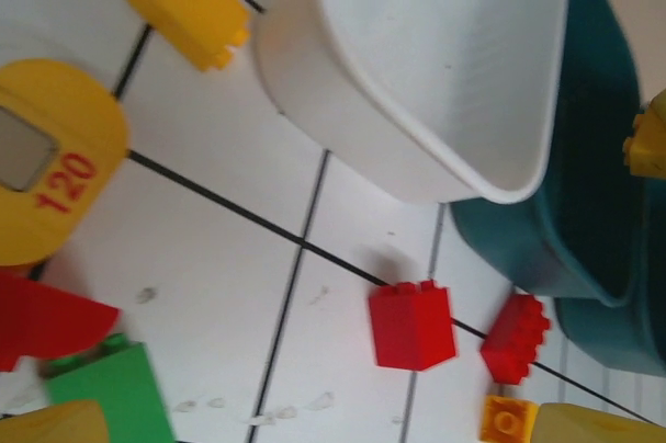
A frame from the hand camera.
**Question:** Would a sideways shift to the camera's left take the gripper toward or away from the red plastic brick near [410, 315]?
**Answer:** away from

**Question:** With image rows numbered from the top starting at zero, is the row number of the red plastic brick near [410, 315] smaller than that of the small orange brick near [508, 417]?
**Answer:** yes

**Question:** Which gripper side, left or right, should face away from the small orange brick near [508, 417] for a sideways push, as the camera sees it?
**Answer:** left

